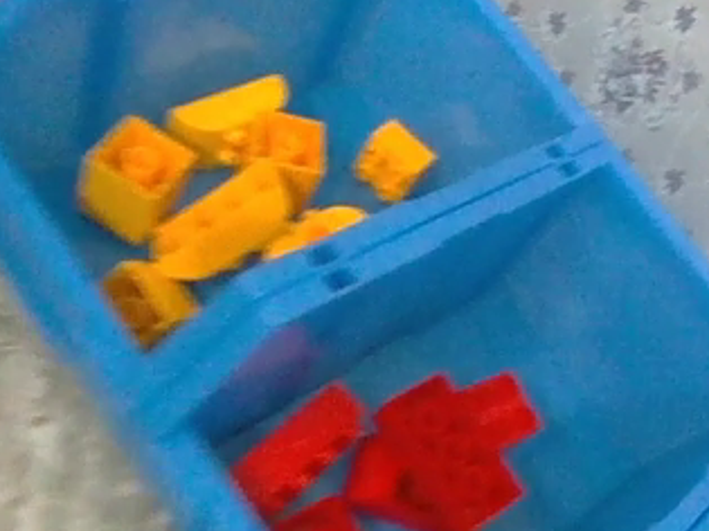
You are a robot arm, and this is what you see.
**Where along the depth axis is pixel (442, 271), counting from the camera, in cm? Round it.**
37 cm.

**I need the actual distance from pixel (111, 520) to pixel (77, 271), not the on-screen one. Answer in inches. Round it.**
4 in.

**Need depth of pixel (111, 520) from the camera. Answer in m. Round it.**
0.36 m.

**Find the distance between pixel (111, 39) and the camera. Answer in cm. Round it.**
38 cm.

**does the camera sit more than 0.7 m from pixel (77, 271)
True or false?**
False.

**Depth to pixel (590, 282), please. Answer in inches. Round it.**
17 in.

